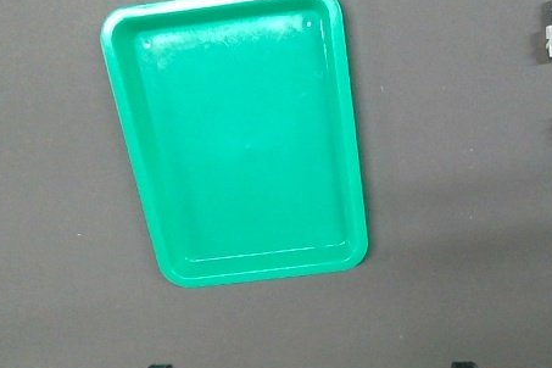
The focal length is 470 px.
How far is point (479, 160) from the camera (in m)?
0.580
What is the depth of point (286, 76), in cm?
54.7
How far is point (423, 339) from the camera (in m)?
0.656
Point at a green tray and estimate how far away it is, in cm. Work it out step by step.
Location: (232, 82)
Edge pixels: (129, 152), (354, 122)
Size in the image = √((354 − 129)² + (152 − 122)²) = 227 px
True size ≈ 26.2 cm
Depth = focal length × true size / size in the image = 470 × 26.2 / 227 = 54.2 cm
